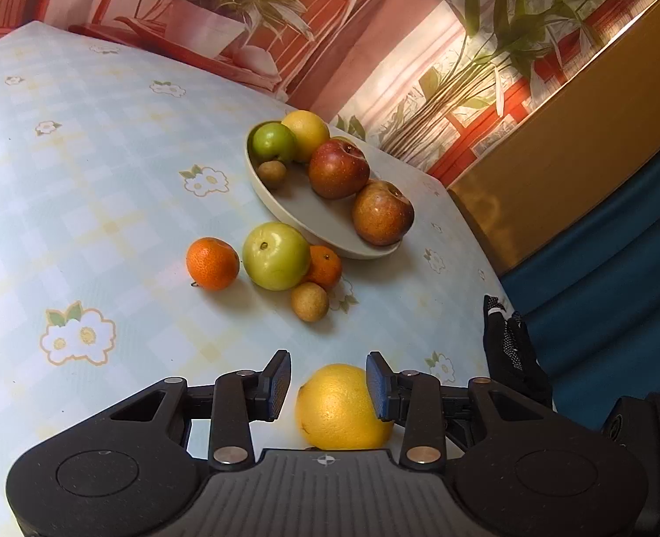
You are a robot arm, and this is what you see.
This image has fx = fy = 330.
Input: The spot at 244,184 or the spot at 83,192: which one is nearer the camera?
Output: the spot at 83,192
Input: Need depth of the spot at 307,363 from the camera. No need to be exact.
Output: 220 mm
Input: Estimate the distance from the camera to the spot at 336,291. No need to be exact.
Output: 279 mm
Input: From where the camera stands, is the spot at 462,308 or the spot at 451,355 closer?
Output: the spot at 451,355
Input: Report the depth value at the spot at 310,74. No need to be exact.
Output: 539 mm
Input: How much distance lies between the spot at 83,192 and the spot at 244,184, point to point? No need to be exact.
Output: 147 mm
